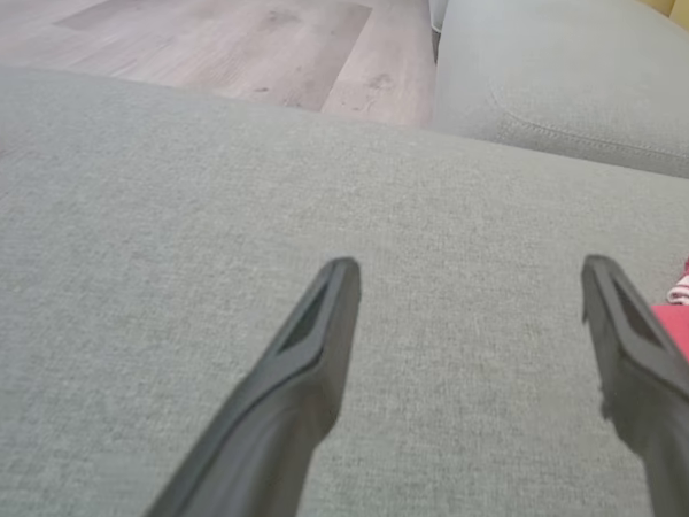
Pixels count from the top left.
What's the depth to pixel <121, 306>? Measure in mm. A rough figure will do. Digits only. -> 234
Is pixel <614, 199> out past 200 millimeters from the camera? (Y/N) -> Y
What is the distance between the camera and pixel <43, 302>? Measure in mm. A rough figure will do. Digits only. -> 234
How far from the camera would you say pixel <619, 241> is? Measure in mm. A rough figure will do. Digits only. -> 294
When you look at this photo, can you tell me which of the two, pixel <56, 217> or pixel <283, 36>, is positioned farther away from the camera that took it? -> pixel <283, 36>
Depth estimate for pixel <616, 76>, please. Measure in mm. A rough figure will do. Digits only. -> 650
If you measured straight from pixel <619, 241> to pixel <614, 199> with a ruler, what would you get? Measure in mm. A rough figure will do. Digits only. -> 65
